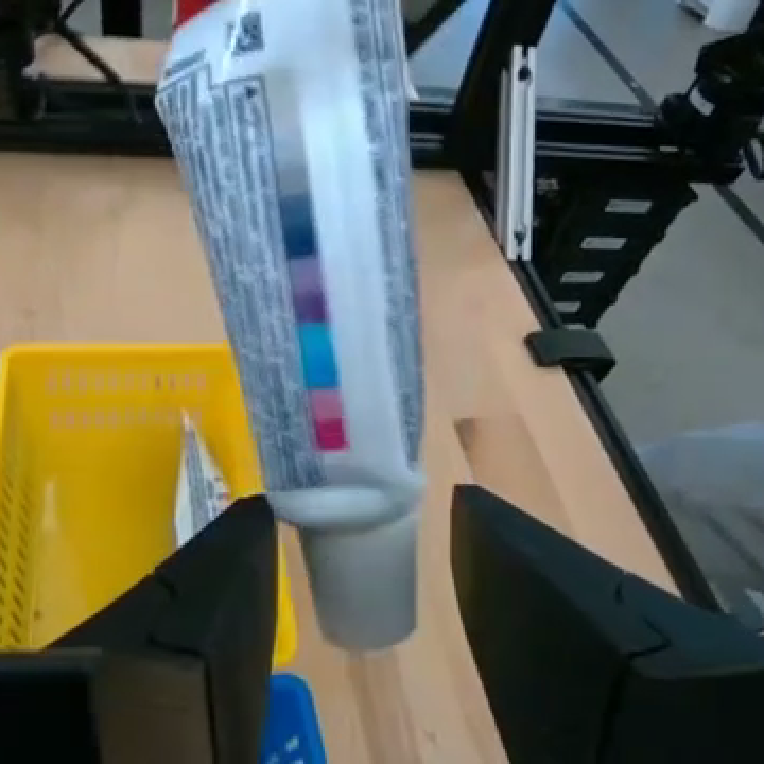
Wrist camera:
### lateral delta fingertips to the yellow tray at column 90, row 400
left: 110 millimetres

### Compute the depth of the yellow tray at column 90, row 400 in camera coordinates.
~331 millimetres

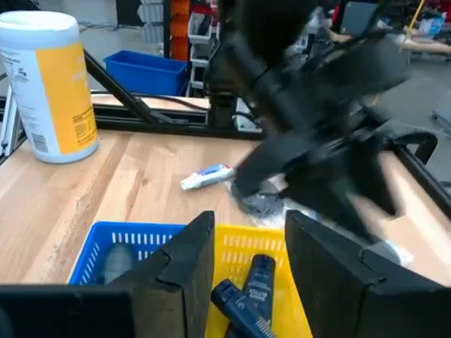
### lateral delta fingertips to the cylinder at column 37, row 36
left: 246 millimetres

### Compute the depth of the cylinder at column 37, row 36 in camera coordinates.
~388 millimetres

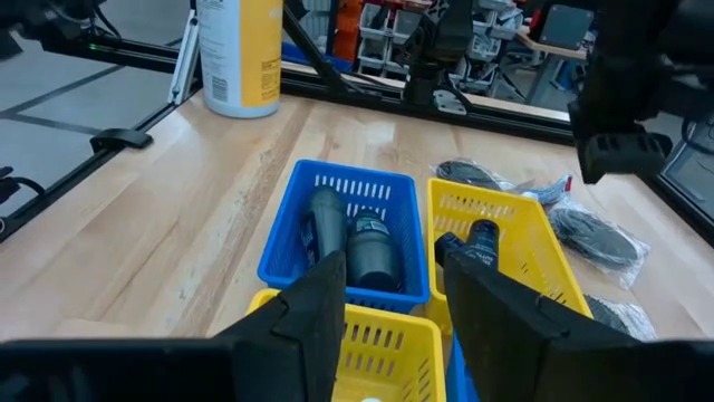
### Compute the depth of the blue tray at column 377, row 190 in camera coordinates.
~355 millimetres

